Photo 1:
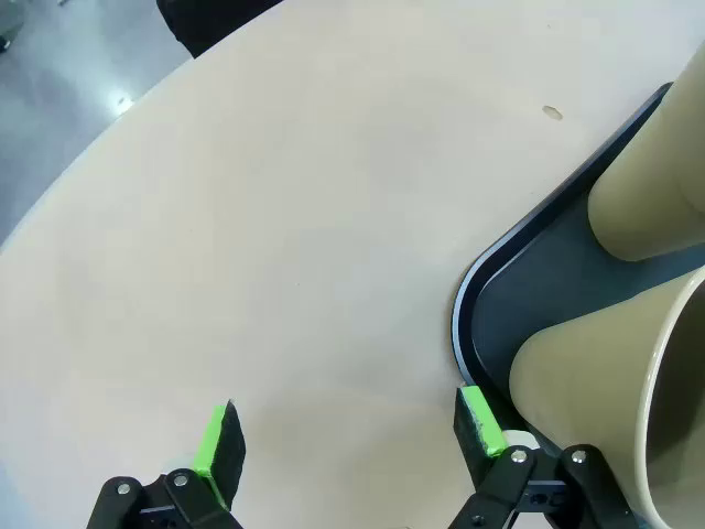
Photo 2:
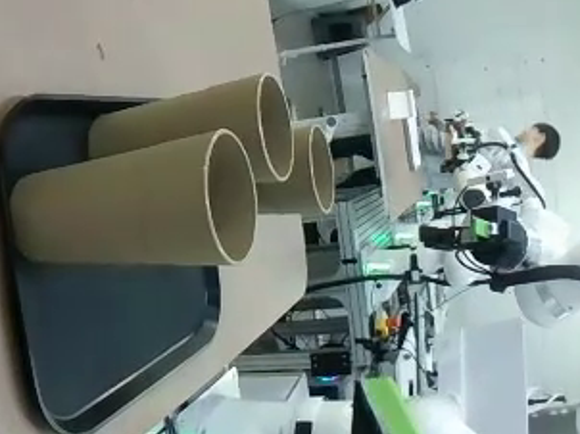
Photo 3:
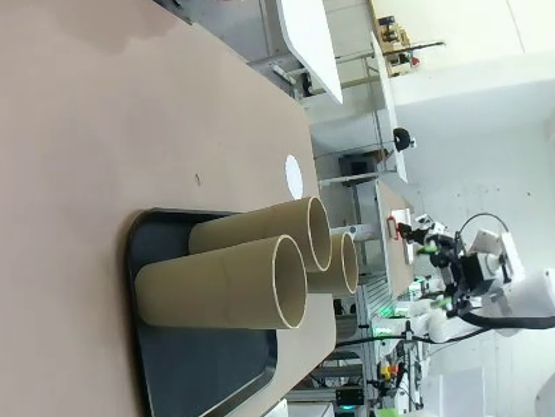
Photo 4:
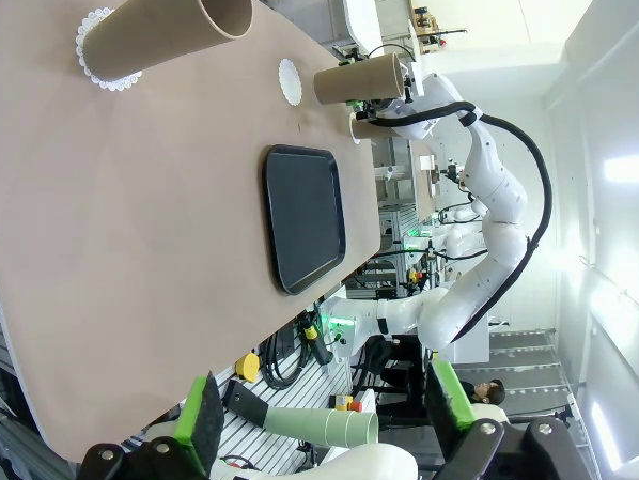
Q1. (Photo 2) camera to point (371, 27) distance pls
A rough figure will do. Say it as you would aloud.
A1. four hundred forty-eight centimetres

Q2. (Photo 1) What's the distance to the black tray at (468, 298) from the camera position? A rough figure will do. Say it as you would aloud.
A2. twenty-four centimetres

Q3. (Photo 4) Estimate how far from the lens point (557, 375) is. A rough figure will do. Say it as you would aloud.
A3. four hundred thirty-five centimetres

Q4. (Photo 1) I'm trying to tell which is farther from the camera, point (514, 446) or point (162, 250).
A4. point (162, 250)

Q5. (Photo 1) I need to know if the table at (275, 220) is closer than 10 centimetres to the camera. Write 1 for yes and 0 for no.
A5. 0

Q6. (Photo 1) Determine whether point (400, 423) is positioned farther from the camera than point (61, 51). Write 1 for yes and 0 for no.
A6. 0

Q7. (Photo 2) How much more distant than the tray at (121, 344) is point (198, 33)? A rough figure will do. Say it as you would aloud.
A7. twenty-three centimetres

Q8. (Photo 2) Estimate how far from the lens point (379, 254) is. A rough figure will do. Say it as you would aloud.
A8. two hundred seventy-eight centimetres

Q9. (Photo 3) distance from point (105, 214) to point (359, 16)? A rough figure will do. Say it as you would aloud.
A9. four hundred thirty-five centimetres

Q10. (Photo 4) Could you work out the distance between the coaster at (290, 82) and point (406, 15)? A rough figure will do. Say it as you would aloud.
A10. four hundred four centimetres

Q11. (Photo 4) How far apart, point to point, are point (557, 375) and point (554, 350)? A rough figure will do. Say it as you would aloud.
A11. seventy-two centimetres

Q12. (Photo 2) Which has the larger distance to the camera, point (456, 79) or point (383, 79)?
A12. point (456, 79)

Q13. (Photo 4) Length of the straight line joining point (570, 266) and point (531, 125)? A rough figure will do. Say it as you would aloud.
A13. two hundred thirteen centimetres

